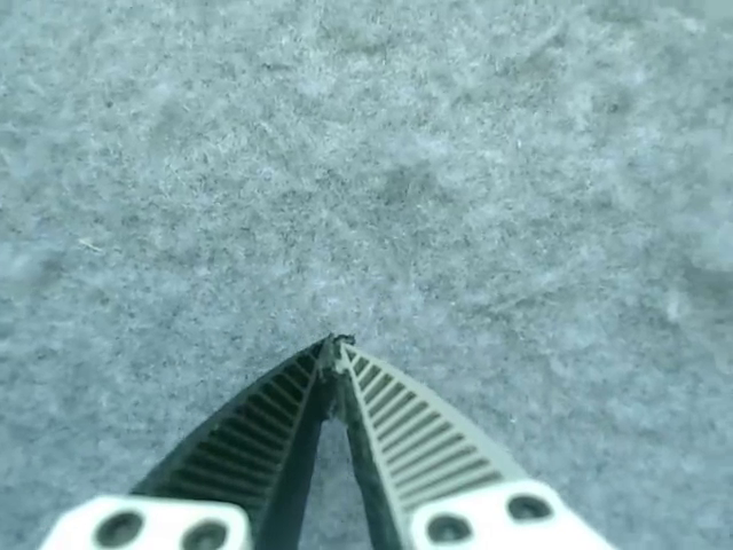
Compare the depth of the spot at (436, 456) and the spot at (577, 30); which is closer to the camera?
Answer: the spot at (436, 456)
Taking depth into account, what's the distance between the spot at (1, 371) and the spot at (530, 76)?
Answer: roughly 165 mm
How far is the spot at (537, 60) from me, looking through this camera?
Answer: roughly 148 mm
So is the spot at (1, 371) further from the camera than 70 mm, would you say? Yes or no?
Answer: yes
Depth estimate for the spot at (417, 227), please.
Answer: roughly 142 mm
How far is the spot at (436, 456) from the spot at (417, 227)?
Answer: roughly 70 mm
Distance of the spot at (214, 407) relative to the spot at (537, 60)?
Answer: roughly 132 mm
